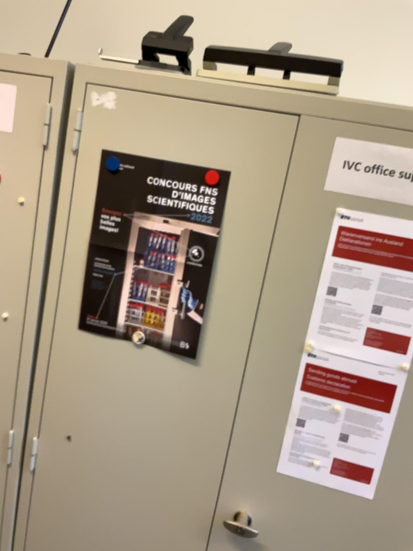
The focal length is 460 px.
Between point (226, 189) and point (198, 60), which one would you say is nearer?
point (226, 189)

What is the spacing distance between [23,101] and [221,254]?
0.57 meters

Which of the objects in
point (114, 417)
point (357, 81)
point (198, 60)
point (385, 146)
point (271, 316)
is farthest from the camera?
point (357, 81)

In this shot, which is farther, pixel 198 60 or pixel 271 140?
pixel 198 60

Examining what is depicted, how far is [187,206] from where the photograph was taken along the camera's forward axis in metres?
1.00

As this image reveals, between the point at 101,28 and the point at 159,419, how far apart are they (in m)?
1.25

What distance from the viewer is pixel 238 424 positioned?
3.43ft

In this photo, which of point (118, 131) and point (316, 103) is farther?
point (118, 131)

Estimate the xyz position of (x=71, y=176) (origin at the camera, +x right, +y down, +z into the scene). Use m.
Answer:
(-0.31, -0.21, 1.06)

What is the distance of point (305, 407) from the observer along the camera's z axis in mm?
1003

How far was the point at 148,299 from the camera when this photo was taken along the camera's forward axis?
1.05m

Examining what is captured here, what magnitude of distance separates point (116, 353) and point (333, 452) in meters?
0.53

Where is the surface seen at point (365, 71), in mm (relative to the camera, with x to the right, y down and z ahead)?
(472, -585, 1370)

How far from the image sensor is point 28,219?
3.60ft

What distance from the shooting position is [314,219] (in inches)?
37.4

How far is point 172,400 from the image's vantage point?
107 centimetres

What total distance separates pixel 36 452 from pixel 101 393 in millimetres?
251

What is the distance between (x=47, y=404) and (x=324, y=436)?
0.67 meters

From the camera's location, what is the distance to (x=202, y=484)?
42.7 inches

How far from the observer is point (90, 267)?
1.07 metres

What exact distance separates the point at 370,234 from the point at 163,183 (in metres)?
0.44

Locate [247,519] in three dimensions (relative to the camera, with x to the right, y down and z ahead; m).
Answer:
(0.10, 0.57, 1.07)

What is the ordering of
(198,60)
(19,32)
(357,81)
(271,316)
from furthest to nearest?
(19,32), (357,81), (198,60), (271,316)
